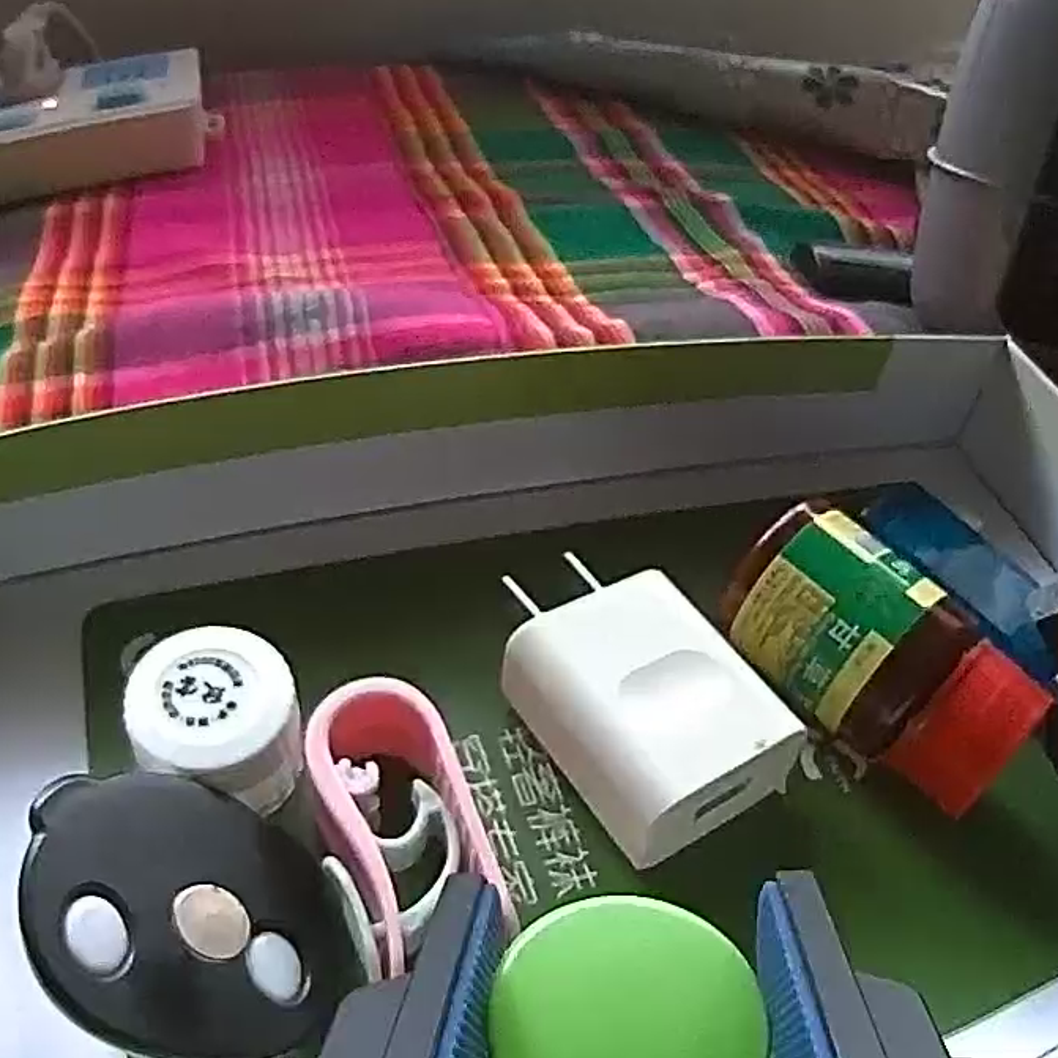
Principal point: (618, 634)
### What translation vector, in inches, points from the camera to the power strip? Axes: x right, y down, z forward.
(-6.5, -7.1, 10.2)

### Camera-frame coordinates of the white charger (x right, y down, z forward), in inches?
(0.0, 0.2, 5.8)

